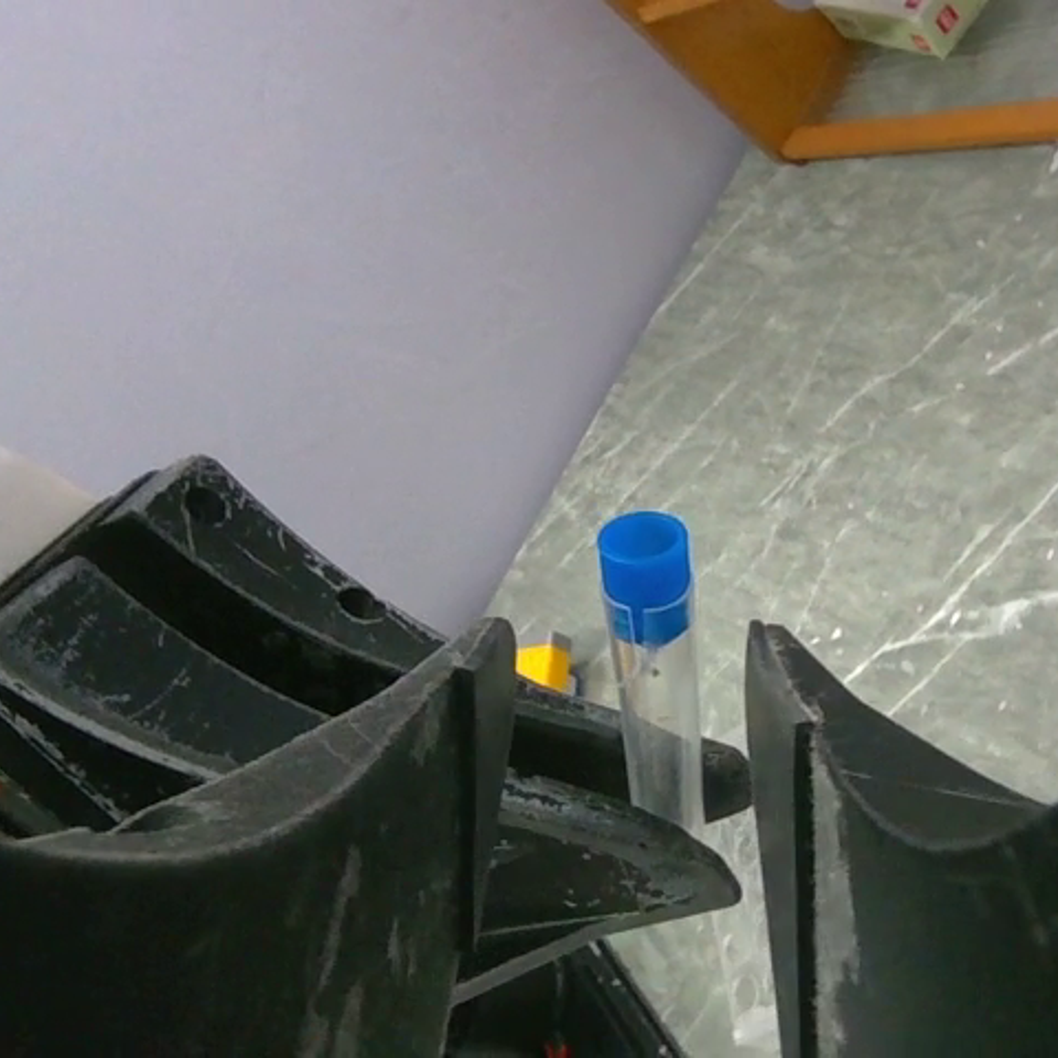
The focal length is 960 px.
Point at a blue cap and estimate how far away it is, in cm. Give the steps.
Location: (646, 534)
Opposite edges: (641, 511), (650, 643)
Apparent size = sqrt((650 - 641)^2 + (643 - 511)^2) = 132 px
Physical size ≈ 2.0 cm
Distance = focal length * physical size / apparent size = 960 * 2.0 / 132 = 14.5 cm
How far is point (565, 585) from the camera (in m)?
0.680
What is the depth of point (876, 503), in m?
0.507
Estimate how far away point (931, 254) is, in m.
0.546
